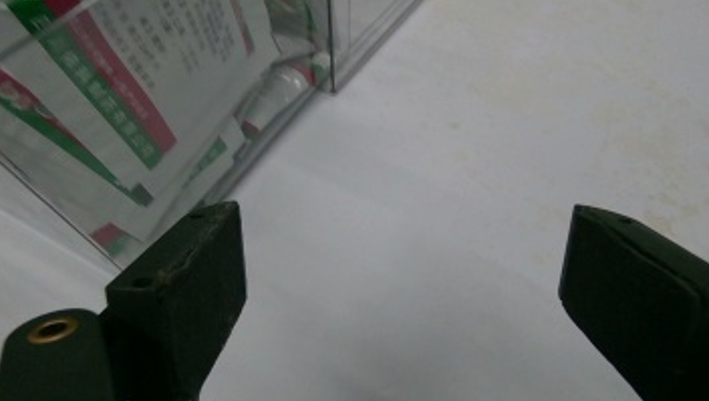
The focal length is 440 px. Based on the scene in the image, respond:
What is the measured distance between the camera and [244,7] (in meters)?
0.157

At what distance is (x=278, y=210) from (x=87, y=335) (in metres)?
0.132

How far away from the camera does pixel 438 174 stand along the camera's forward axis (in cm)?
20.5

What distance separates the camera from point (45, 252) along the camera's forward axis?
17.8 cm

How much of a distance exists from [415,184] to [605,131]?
10.6cm

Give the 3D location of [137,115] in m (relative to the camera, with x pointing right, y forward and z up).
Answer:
(-0.065, 0.135, 0.026)

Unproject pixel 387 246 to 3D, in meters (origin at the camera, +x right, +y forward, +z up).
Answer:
(0.014, 0.182, -0.019)

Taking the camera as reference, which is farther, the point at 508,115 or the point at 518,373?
the point at 508,115

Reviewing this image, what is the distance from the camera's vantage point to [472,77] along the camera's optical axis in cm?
24.6

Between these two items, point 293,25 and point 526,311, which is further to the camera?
point 293,25

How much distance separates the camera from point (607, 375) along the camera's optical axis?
0.495 ft

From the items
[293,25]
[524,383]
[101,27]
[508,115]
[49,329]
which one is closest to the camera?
[49,329]

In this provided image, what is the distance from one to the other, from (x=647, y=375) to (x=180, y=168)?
148 millimetres

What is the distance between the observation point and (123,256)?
0.154m

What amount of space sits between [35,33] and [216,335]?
0.083 m

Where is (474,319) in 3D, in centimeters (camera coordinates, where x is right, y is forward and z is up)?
(4.5, 16.3, -4.5)

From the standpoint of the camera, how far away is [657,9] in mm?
290

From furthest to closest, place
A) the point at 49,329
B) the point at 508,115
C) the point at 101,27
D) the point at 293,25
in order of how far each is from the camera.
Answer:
the point at 508,115, the point at 293,25, the point at 101,27, the point at 49,329

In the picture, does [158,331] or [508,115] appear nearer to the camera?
[158,331]

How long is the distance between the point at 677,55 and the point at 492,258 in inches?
7.69

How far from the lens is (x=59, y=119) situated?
0.391 ft

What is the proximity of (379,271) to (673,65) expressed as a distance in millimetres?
223

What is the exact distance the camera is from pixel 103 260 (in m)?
0.162
